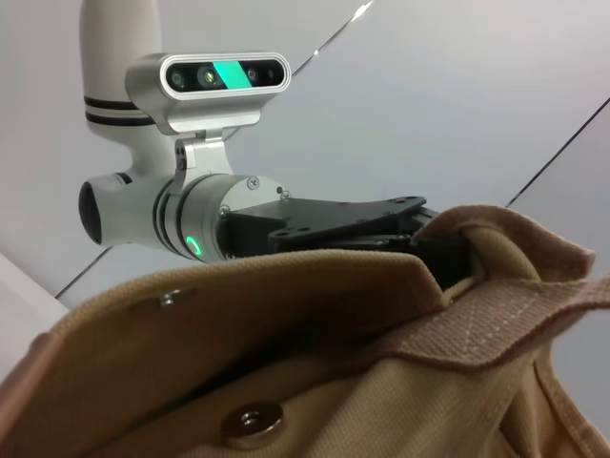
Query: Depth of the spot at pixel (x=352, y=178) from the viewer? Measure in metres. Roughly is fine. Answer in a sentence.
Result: I'd say 0.89 m.
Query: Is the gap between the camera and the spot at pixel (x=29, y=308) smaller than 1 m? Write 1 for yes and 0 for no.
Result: 1
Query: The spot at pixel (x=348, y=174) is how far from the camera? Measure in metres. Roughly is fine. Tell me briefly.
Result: Estimated at 0.89 m.
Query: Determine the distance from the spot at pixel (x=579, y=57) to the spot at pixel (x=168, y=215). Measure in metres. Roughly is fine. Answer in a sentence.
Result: That's roughly 0.88 m.
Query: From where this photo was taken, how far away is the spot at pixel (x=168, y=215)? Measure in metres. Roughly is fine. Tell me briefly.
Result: 0.34 m.
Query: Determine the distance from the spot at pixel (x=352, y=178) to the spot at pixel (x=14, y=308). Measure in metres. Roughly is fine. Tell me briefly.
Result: Straight line: 0.49 m.
